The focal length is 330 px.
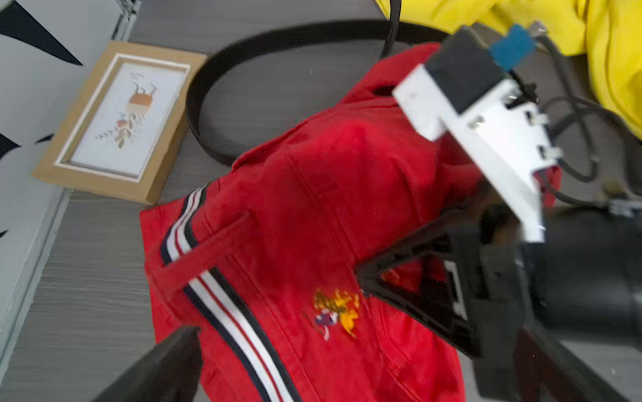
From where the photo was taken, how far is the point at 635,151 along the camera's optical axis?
1.210 ft

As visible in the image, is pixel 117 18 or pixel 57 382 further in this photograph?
pixel 117 18

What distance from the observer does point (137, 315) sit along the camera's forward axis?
1.237 feet

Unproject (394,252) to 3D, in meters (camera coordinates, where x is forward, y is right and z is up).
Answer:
(0.180, 0.041, -0.025)

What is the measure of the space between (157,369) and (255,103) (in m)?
0.398

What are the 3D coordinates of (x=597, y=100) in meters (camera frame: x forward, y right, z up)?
(0.405, 0.377, 0.127)

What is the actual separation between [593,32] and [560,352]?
0.490 metres

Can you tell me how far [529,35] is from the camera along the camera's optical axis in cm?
13.3

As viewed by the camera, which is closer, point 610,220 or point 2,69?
point 610,220

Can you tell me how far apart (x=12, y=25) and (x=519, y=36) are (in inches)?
21.73

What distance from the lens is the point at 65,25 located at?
0.472 m

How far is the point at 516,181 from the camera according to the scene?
5.51 inches

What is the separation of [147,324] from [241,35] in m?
0.376

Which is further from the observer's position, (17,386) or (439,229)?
(17,386)

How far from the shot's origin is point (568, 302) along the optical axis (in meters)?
0.135

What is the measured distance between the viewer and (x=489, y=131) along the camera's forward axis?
141 millimetres

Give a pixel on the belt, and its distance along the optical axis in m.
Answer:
[203, 84], 0.448 m

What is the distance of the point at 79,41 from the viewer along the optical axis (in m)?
0.490
